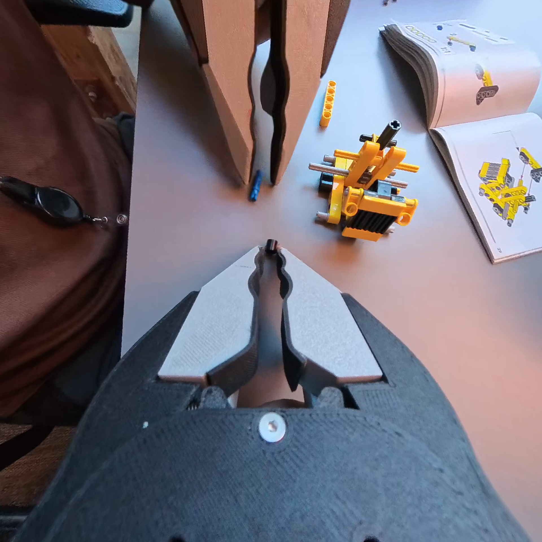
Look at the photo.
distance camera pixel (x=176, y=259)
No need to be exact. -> 15 centimeters
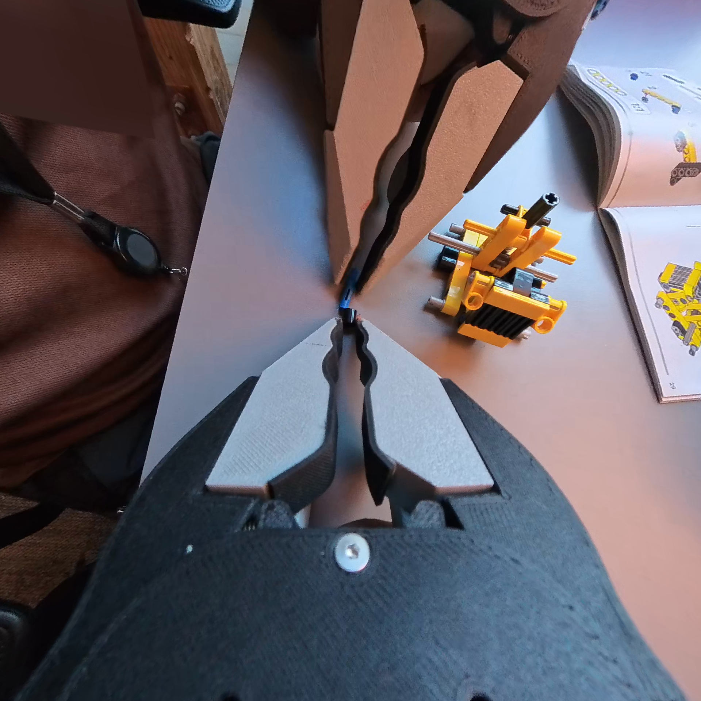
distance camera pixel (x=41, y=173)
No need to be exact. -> 16 centimeters
